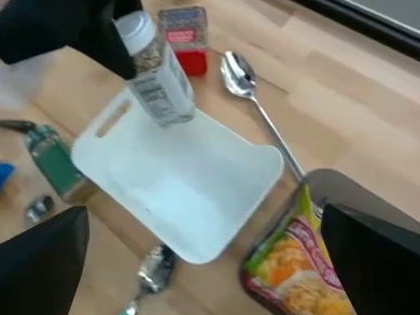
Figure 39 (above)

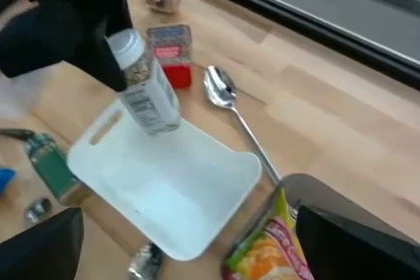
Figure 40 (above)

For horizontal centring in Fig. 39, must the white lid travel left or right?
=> Right
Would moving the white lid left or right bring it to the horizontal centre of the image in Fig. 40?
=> Right
